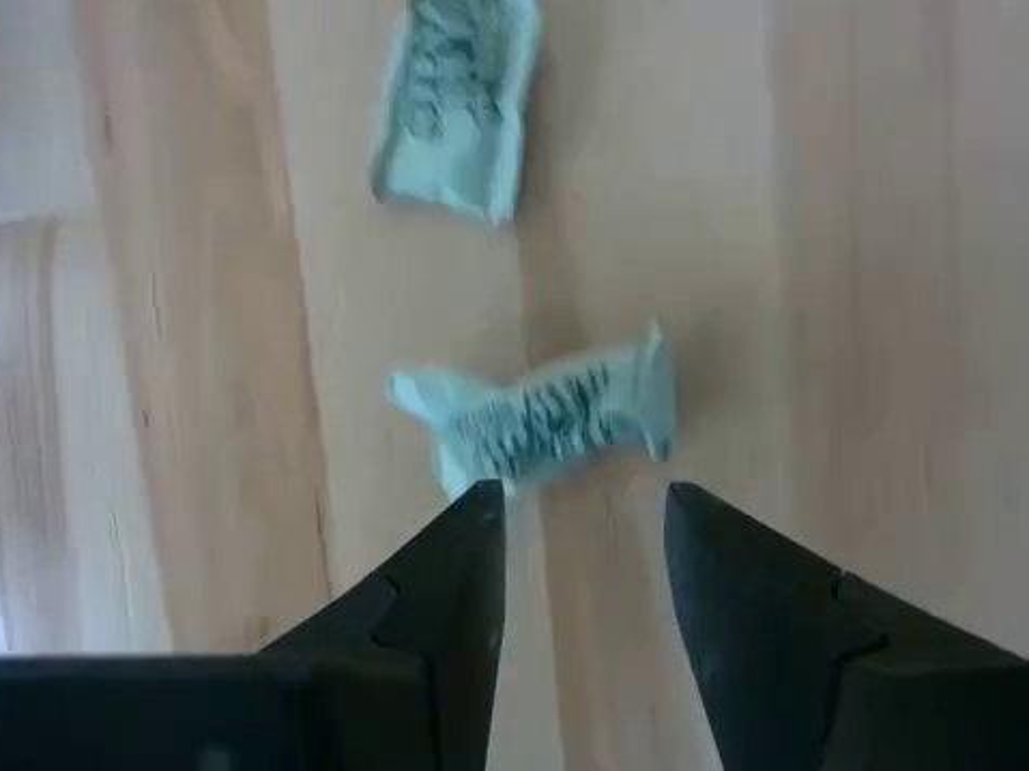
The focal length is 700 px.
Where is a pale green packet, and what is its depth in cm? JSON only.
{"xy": [467, 44], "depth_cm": 11.9}
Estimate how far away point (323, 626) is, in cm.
6.3
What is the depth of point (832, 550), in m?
0.127
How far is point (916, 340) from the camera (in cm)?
12.0
